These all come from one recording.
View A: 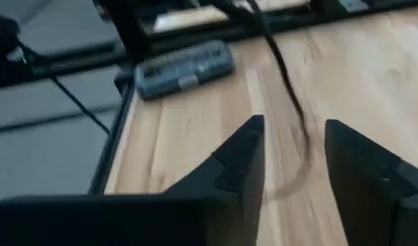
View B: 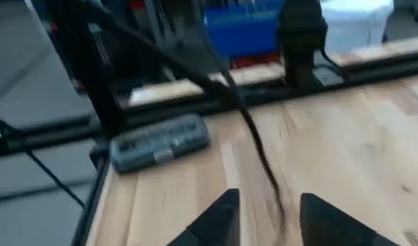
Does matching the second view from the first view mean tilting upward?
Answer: yes
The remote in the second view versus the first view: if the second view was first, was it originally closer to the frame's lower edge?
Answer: yes
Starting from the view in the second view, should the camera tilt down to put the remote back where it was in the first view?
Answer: yes
